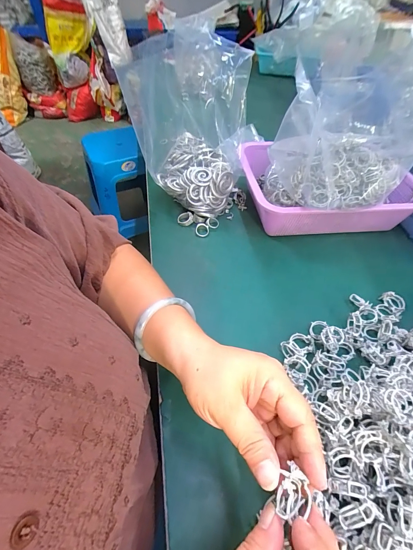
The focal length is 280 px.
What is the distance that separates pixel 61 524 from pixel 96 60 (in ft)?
8.642

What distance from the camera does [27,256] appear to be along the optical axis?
181mm

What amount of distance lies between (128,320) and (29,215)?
0.126 meters

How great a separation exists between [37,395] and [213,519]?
0.201 metres

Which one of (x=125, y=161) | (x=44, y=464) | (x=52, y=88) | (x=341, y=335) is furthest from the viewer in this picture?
(x=52, y=88)

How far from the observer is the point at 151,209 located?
0.527 m

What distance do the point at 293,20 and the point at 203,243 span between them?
45.51 inches

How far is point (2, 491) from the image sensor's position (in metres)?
0.135

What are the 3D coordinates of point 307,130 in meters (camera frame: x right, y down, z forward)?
(0.143, -0.204, 0.389)

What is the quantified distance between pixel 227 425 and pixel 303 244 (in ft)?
1.205

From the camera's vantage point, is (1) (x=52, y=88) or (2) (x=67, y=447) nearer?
(2) (x=67, y=447)

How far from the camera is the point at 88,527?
6.36 inches

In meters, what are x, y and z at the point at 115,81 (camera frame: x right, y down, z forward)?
(-0.706, -1.504, 2.146)

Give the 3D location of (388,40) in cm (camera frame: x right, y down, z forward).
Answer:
(133.5, -172.5, 203.3)

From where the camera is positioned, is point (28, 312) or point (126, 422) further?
point (126, 422)

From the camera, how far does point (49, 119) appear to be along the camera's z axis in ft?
7.636

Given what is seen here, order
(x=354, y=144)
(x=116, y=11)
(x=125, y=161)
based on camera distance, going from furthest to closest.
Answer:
(x=116, y=11), (x=125, y=161), (x=354, y=144)

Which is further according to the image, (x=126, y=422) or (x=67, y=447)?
(x=126, y=422)

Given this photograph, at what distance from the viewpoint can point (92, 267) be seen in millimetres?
275

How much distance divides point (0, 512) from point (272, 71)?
132.5 cm

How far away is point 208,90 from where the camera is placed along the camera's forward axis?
0.399 m

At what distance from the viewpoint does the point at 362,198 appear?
40.2 centimetres

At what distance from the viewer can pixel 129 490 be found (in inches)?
8.01
